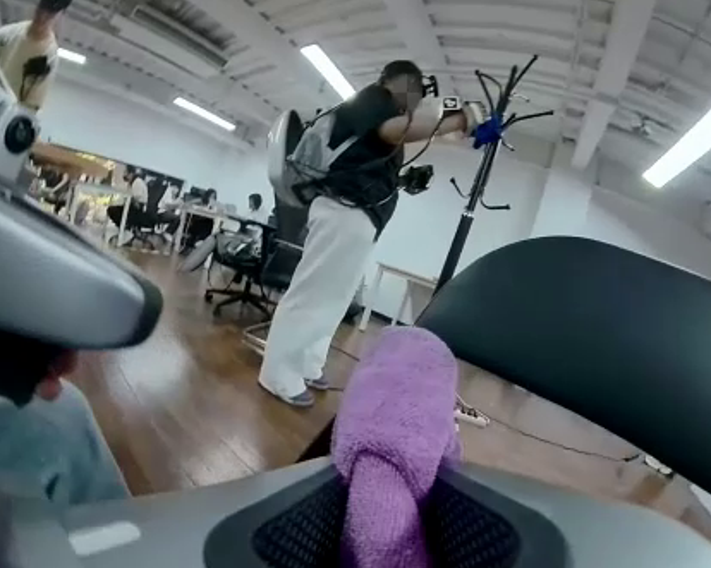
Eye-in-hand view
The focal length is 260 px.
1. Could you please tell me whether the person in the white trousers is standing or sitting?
The person in the white trousers is standing.
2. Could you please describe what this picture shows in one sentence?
The picture shows an office-like room with a wooden floor, where a person wearing a backpack-like device and headgear reaches towards a dark coat stand, while a purple cloth is seen close to the camera and other people sit at desks in the background.
3. Report the point-to-point distance between point column 514, row 201 and the cloth at column 388, row 496. Measure in metres. Round it. Leave out the unit.
3.4
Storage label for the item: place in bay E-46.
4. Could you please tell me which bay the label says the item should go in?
The label says the item should go in bay E-46.
5. Distance of point column 473, row 314 from the lens, in metres? Round it. Leave out the unit.
0.2
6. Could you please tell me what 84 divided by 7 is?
84 divided by 7 is 12.
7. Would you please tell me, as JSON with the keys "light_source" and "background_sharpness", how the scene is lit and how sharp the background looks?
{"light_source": "bright ceiling strip lights", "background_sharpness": "somewhat soft"}
